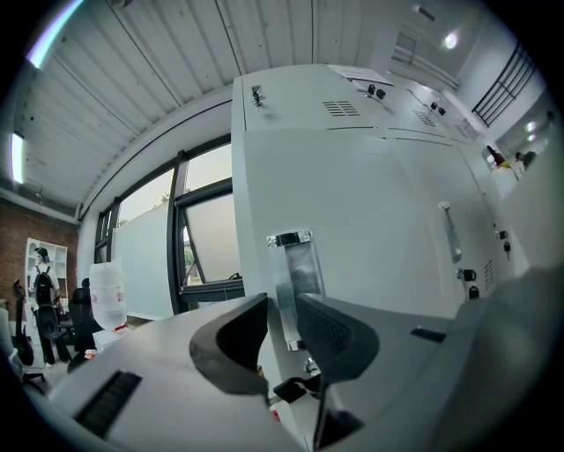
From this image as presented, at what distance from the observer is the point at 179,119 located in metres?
0.966

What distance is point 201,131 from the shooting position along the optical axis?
1.144 m

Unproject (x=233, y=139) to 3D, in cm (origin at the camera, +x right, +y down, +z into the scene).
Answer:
(-8.9, -17.1, 22.2)

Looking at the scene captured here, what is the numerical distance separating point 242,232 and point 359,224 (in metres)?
0.142

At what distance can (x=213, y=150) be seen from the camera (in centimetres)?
132.9

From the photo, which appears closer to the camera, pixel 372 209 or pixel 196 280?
pixel 372 209

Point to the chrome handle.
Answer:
(296, 256)

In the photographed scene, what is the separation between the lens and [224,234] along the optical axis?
1123 millimetres

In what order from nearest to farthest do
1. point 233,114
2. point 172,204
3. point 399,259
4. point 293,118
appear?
point 399,259
point 293,118
point 233,114
point 172,204

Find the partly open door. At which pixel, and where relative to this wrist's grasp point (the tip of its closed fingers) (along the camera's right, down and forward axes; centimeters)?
(388, 212), offset (12.1, -7.1, 2.3)

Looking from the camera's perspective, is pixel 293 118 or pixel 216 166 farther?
pixel 216 166

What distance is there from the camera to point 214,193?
1.091 meters

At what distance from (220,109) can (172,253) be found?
4.783 ft

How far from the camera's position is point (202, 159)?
1.323m

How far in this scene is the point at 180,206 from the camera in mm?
1097

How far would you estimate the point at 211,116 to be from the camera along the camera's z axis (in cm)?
104.5

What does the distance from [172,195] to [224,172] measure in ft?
1.882

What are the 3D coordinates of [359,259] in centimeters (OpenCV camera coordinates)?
(8.2, 3.4, 12.4)

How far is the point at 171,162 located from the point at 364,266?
207.7 centimetres
